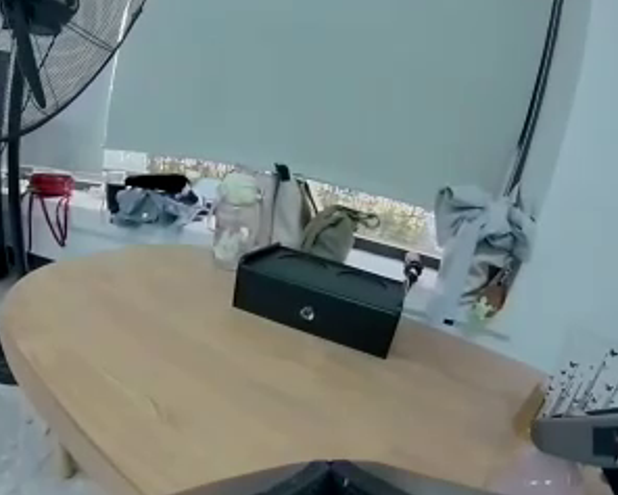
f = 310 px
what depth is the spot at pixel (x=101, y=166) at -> 1.355 metres
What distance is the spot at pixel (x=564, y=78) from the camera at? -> 0.877 metres
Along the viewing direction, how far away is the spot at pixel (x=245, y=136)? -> 1.238 metres
